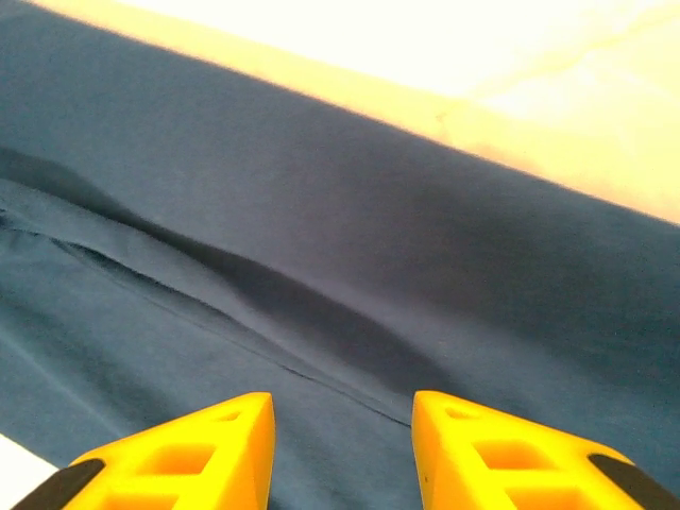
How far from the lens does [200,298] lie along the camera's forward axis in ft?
0.495

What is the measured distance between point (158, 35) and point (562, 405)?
0.180m

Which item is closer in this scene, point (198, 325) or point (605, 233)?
point (605, 233)

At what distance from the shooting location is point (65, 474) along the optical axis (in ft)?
0.200

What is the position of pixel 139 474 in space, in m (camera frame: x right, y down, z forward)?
(-0.029, 0.032, 0.062)

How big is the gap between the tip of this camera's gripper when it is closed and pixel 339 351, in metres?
0.050

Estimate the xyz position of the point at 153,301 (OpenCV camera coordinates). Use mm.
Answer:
(-72, 18, 165)

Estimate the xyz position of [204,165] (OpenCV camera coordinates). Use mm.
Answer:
(-47, -33, 149)

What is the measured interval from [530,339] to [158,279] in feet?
0.419

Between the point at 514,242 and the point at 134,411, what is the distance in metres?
0.164

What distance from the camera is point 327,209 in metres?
0.137

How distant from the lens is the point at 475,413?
7.7 cm

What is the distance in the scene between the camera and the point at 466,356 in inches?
5.10

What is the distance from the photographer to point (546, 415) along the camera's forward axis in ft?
0.409

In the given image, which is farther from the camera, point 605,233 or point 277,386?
point 277,386

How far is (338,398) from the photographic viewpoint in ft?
0.482

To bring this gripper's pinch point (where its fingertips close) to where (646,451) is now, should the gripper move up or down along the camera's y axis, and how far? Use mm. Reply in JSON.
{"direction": "down", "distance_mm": 19}

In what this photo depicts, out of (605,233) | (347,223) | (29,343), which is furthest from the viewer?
(29,343)

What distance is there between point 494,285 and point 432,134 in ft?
0.157

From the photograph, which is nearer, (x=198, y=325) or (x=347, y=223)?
(x=347, y=223)

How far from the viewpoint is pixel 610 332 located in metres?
0.112

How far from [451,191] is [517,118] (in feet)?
0.087

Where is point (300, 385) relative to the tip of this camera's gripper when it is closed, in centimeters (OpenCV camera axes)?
(-1.4, 1.2, 5.8)

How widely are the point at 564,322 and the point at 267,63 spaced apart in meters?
0.121

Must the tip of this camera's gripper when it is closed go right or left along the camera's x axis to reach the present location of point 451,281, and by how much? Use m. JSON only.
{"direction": "right", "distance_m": 0.034}

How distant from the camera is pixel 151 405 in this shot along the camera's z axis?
173 millimetres

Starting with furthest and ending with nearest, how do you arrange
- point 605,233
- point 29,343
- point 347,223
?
point 29,343 → point 347,223 → point 605,233
